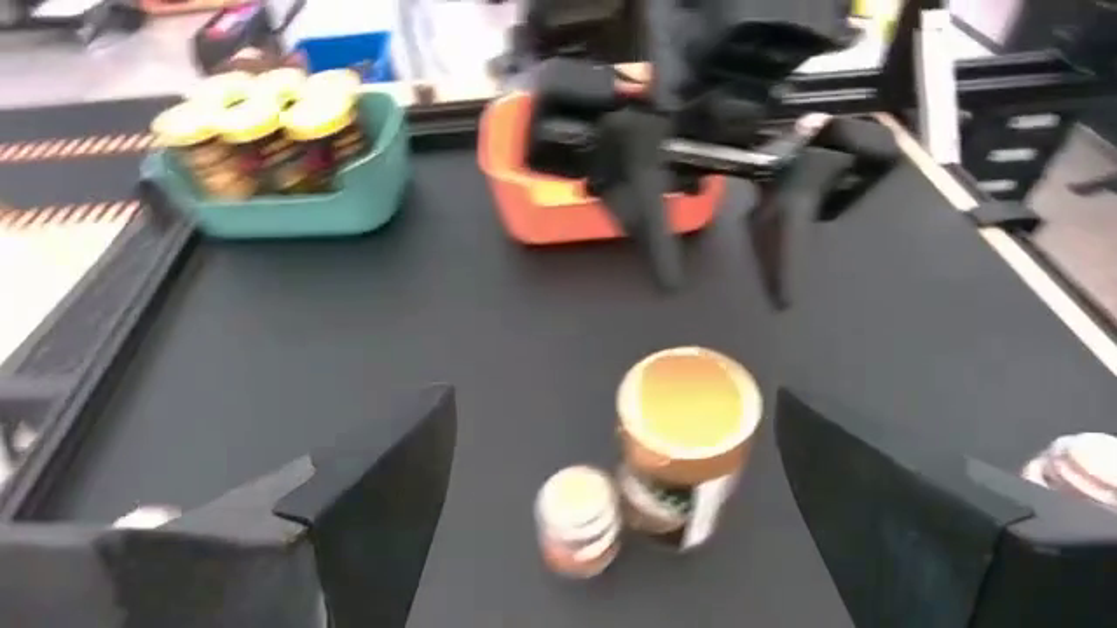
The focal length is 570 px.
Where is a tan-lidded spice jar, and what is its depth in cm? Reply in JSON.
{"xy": [688, 393], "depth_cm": 26.4}
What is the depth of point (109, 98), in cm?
270.1
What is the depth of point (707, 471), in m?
0.245
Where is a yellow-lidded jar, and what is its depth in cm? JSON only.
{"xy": [184, 129], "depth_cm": 46.6}
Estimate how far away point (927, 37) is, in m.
0.555
